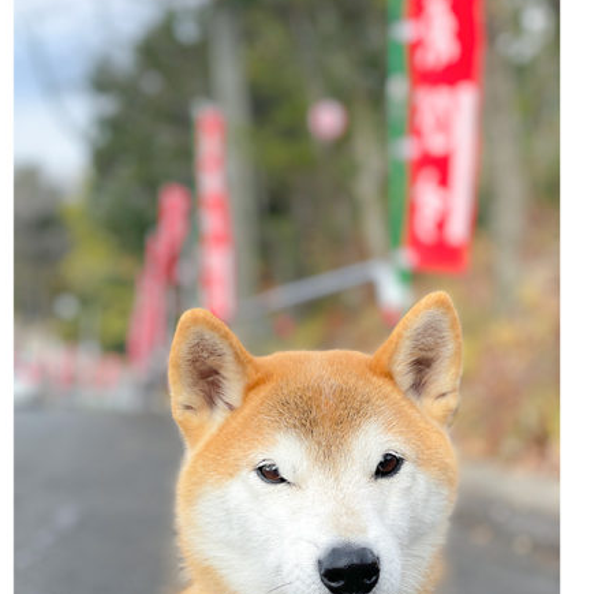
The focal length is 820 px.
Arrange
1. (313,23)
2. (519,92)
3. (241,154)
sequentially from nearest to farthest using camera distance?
(241,154) → (313,23) → (519,92)

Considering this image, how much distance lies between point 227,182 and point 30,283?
3.83 meters

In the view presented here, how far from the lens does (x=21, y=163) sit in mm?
2298

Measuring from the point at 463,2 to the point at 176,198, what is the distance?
12.2 feet

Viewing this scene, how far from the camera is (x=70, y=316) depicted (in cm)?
321

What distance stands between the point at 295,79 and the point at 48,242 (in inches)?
245

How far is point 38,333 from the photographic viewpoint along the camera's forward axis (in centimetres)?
259

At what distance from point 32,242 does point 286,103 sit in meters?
6.37

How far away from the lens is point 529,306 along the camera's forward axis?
18.1ft

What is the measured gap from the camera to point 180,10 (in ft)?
20.8

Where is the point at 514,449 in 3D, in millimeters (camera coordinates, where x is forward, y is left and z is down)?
(4012, -1063, 749)

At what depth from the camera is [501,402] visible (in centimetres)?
450

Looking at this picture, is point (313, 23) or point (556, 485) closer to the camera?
point (556, 485)

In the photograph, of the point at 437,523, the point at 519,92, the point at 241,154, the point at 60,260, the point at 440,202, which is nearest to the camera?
the point at 437,523

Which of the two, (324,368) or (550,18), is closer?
(324,368)

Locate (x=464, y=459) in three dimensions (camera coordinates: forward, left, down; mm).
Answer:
(4249, -872, 844)

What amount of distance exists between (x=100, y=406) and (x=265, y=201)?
6.78m

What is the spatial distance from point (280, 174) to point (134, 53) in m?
2.54

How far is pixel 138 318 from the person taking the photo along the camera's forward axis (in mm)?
3788

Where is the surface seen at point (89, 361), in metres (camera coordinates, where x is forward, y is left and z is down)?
(3.90, 1.00, 0.31)

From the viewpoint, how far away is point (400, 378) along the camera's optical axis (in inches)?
39.9

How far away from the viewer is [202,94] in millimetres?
8355
